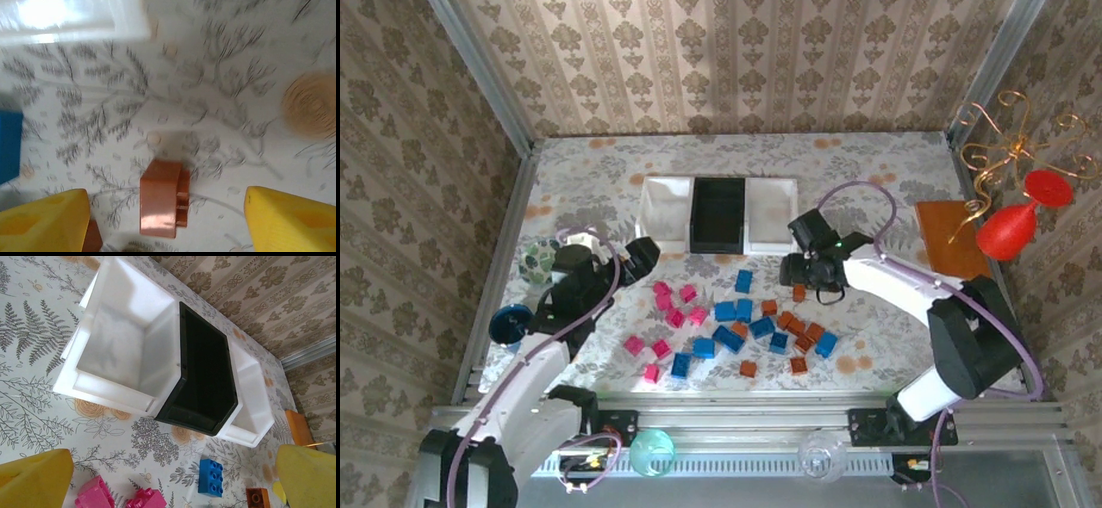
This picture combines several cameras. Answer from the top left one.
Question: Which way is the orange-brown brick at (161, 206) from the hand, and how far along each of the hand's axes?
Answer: left by 0.2 centimeters, then down by 2.2 centimeters, then forward by 1.7 centimeters

